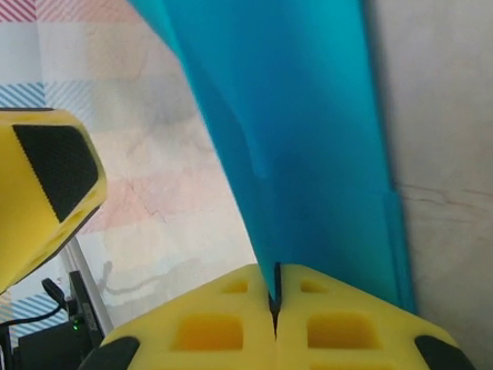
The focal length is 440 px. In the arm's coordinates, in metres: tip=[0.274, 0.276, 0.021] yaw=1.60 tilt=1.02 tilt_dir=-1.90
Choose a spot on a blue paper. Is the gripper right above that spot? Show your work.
Blue paper: at (253, 56)
Going straight down, the gripper lands at: (315, 274)
Gap right in the picture ≈ -0.018 m
Gap up in the picture ≈ 0.049 m
Picture right, in the arm's axes = (cos(yaw), sin(yaw)) = (cos(1.60), sin(1.60)) = (-0.029, 1.000)
Picture up, in the arm's axes = (-sin(yaw), cos(yaw)) = (-1.000, -0.029)
Move = gap right × picture right + gap up × picture up = -0.018 × (-0.029, 1.000) + 0.049 × (-1.000, -0.029) = (-0.048, -0.019) m
Target = tip + move = (0.274, 0.276) + (-0.048, -0.019) = (0.226, 0.257) m
Distance to move = √((-0.048)² + (-0.019)²) = 0.052 m
Lined up (within 0.02 m)? 0.052 ≥ 0.02, so no
